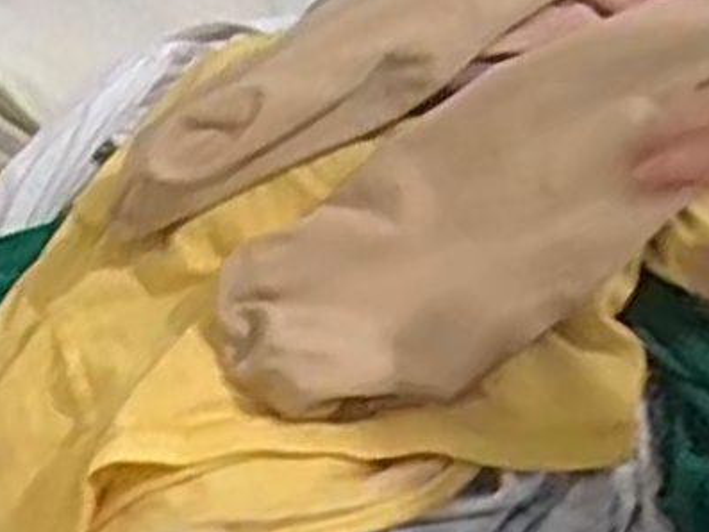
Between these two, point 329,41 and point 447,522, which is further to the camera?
point 329,41

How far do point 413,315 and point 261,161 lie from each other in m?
0.095

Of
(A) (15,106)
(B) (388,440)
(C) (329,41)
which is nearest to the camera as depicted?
(B) (388,440)

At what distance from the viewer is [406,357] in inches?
20.40

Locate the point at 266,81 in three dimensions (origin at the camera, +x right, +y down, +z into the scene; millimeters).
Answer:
(-36, -75, 552)

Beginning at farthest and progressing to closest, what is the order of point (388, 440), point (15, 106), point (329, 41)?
point (15, 106)
point (329, 41)
point (388, 440)

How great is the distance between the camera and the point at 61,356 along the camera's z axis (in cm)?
55.8

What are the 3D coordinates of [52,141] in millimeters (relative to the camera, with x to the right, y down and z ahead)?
(-151, -62, 676)

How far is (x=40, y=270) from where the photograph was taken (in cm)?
59.4

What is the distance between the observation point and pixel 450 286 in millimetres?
544

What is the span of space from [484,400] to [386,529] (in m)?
0.072

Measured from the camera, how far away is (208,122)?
54.9 centimetres

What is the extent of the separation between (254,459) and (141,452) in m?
0.041

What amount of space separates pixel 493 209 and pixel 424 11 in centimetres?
9.0

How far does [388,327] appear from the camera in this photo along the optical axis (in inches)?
20.53

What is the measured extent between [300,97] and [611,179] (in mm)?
133

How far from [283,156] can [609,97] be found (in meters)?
0.141

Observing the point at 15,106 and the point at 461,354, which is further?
the point at 15,106

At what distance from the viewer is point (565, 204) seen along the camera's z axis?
1.863 ft

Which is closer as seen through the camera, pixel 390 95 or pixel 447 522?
pixel 447 522

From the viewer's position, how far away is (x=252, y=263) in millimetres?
526

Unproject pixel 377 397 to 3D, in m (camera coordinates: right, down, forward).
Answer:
(0.009, 0.049, 0.507)

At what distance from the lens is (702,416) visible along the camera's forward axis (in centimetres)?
55.0
